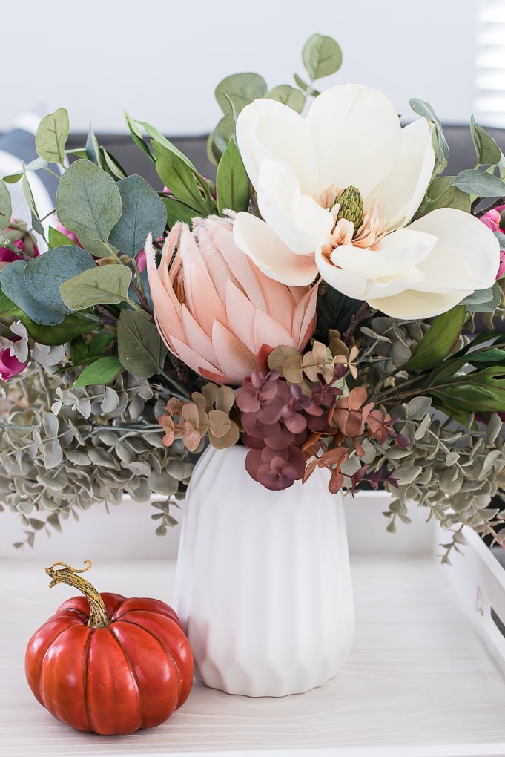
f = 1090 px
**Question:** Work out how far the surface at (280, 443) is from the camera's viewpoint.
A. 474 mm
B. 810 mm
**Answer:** B.

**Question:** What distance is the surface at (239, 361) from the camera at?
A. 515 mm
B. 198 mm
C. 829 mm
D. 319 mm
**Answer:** C.

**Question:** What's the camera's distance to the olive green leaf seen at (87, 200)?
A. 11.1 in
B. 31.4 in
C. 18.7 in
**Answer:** B.

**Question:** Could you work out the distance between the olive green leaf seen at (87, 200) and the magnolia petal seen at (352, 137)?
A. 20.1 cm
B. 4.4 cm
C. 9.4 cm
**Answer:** A.

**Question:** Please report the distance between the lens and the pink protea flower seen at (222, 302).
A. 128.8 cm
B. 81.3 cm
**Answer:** B.

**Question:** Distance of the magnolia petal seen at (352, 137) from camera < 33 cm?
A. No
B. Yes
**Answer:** A.

